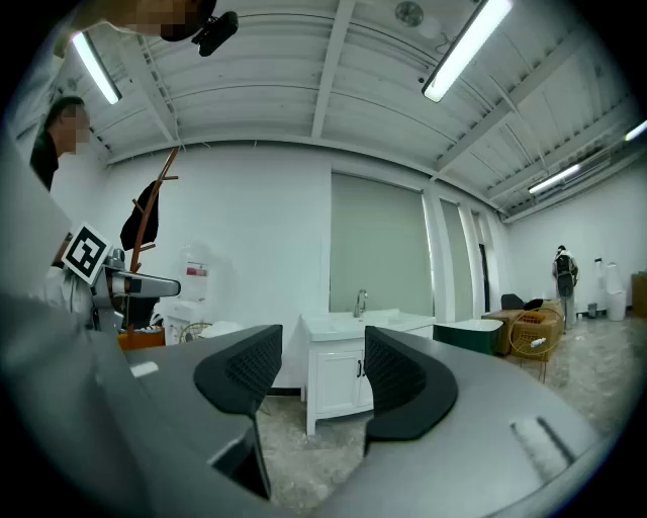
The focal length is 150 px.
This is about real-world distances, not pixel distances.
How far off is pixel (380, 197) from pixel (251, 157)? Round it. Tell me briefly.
Approximately 1.7 m.

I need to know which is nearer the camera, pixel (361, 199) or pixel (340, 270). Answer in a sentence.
That's pixel (340, 270).

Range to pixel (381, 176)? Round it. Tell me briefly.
Close to 1.9 m.

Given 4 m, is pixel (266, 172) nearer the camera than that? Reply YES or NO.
YES

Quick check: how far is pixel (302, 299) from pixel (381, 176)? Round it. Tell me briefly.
Just about 1.9 m.

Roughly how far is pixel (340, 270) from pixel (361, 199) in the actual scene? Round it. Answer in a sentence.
It's about 0.9 m.

